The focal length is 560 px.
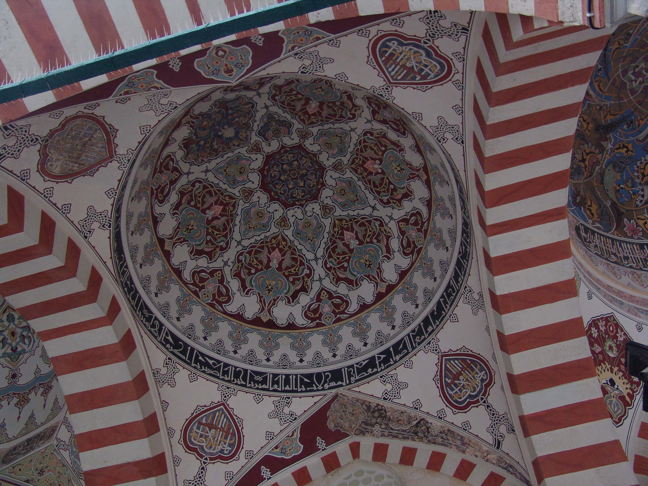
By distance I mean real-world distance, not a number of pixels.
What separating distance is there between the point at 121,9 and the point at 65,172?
1965 millimetres

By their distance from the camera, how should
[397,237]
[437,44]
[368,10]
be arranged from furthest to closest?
[397,237] > [437,44] > [368,10]

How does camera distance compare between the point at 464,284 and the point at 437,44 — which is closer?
the point at 437,44

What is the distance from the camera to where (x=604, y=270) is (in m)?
5.84

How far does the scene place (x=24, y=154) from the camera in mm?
4281

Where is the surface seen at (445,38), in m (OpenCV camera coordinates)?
(0.87, -1.47, 4.05)

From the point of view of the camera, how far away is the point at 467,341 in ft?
18.1

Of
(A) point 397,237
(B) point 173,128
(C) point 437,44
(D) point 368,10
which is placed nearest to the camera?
(D) point 368,10

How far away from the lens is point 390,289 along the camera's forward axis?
6129 mm

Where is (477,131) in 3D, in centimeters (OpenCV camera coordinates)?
(123, -89, 451)

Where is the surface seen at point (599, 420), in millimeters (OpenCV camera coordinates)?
(2371, 1528, 4848)

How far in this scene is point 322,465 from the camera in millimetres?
5867

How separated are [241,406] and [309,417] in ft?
2.30

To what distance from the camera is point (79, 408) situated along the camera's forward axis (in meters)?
5.39

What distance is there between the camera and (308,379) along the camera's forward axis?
5977 mm

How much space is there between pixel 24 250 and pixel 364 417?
3.62 metres

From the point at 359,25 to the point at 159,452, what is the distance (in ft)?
14.1

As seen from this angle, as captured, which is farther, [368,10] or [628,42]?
[628,42]

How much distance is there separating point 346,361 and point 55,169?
11.1 feet

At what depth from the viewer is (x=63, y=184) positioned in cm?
463

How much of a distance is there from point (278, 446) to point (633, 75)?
5079mm

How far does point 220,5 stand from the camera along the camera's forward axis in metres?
3.02
